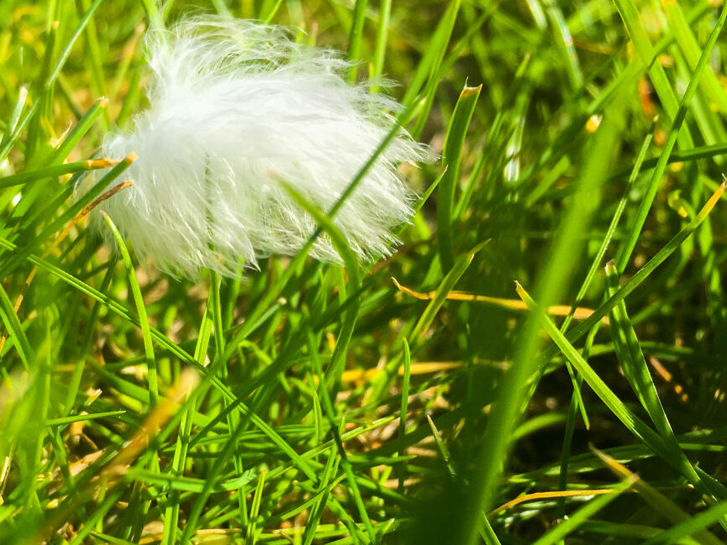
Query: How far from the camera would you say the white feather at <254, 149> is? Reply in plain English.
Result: The estimated depth of the white feather at <254, 149> from the camera is 13.5 cm.
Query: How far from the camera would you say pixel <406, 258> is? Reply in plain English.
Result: The estimated depth of pixel <406, 258> from the camera is 16.8 cm.
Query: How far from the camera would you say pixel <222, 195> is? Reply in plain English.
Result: The estimated depth of pixel <222, 195> from the camera is 13.7 cm.
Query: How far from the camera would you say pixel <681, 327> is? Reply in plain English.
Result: The estimated depth of pixel <681, 327> from the camera is 16.7 cm.
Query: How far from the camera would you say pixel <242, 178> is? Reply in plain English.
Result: The estimated depth of pixel <242, 178> from the camera is 13.6 cm.
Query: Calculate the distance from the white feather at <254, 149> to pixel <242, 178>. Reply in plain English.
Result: As the crow flies, the white feather at <254, 149> to pixel <242, 178> is 0.4 cm.
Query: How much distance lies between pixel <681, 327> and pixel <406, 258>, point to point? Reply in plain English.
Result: The distance of pixel <681, 327> from pixel <406, 258> is about 4.1 cm.
